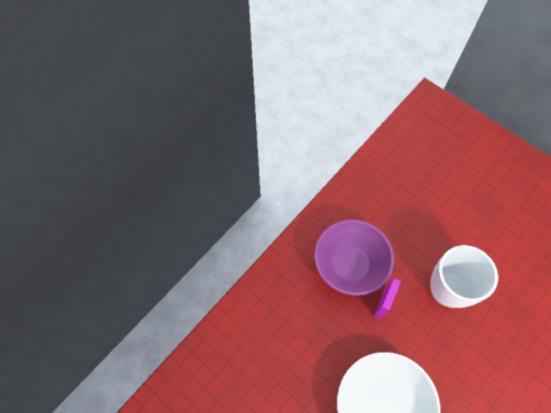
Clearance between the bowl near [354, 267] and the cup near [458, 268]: 4.5cm
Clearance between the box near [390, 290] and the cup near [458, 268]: 3.9cm
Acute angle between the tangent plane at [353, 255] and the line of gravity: 90 deg
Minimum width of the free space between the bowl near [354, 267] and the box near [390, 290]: 0.4cm
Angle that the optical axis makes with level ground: 66 deg
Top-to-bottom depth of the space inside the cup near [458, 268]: 6.6cm
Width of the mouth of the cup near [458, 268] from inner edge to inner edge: 5.7cm
